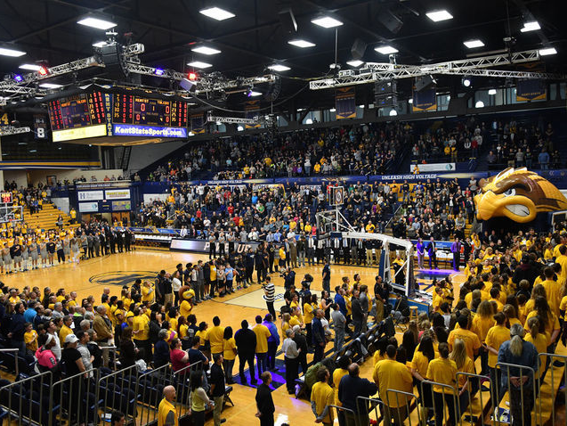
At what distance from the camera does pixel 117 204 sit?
36861 millimetres

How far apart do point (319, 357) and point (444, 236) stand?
13.2 meters

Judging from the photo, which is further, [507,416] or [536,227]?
[536,227]

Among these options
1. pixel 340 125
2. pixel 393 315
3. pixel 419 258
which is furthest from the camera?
pixel 340 125

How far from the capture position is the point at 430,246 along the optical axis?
19.6m

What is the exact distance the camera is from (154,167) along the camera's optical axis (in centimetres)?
4206

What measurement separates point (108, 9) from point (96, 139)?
4388 mm

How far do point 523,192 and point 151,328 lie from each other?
14424 mm

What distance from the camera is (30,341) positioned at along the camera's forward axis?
948cm

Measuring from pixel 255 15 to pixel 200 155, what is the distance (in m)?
23.4

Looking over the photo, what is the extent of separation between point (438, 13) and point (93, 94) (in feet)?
38.0

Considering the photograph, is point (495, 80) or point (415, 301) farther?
point (495, 80)

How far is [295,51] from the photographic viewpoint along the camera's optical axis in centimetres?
2186

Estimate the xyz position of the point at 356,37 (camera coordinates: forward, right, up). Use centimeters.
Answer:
(1994, 310, 741)

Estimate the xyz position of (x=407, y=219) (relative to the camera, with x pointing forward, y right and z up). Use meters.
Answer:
(23.22, 6.14, -0.33)

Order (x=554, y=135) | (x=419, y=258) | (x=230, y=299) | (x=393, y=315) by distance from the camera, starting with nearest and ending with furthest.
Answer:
(x=393, y=315)
(x=230, y=299)
(x=419, y=258)
(x=554, y=135)

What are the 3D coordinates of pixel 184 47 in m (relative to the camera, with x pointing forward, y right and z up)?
(19.60, -4.05, 6.78)

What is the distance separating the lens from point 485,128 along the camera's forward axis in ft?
90.5

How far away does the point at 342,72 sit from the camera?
1942 cm

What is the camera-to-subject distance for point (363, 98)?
31.5m

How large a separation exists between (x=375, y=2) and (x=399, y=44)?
6.45 m

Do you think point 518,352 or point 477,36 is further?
point 477,36

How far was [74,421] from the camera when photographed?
706 cm
